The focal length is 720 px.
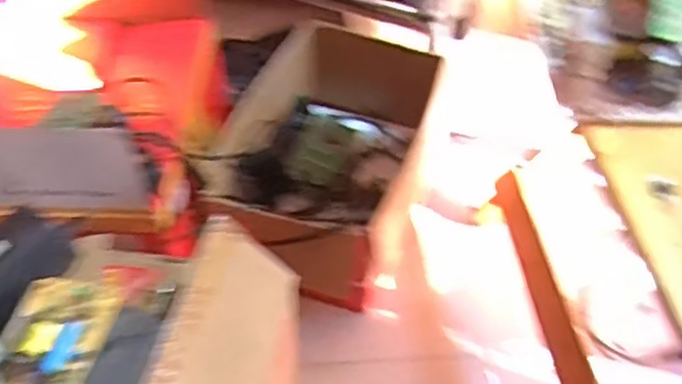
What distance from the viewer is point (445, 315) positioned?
3.450 feet

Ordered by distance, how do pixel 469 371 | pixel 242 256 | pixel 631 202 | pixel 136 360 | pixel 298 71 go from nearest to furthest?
1. pixel 631 202
2. pixel 136 360
3. pixel 242 256
4. pixel 469 371
5. pixel 298 71

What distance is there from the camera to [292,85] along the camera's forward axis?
1.10 m

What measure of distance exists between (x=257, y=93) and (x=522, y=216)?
415 mm

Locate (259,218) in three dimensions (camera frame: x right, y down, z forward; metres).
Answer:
(-0.106, 0.035, 0.929)

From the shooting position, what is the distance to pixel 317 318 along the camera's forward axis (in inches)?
41.49

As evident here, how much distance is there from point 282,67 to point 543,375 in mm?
571

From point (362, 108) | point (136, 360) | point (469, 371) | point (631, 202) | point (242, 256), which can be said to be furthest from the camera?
point (362, 108)

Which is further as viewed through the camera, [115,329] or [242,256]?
[242,256]

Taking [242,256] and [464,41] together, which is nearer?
[242,256]

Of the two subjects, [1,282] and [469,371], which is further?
[469,371]

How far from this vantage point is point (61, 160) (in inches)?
29.96

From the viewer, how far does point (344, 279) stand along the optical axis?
95.4 cm

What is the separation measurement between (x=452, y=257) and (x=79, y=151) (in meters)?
0.61

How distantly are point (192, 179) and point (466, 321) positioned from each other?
435 millimetres

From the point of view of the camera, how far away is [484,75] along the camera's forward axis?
1.14 meters

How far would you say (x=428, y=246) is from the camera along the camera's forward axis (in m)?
1.17

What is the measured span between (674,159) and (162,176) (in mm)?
564

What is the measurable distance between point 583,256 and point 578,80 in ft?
1.92

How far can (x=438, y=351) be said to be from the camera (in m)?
1.01

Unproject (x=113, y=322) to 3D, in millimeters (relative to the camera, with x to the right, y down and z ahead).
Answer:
(-192, 110, 609)

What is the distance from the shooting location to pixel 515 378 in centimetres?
94.9

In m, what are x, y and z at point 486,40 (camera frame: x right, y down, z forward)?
(0.233, -0.243, 1.152)
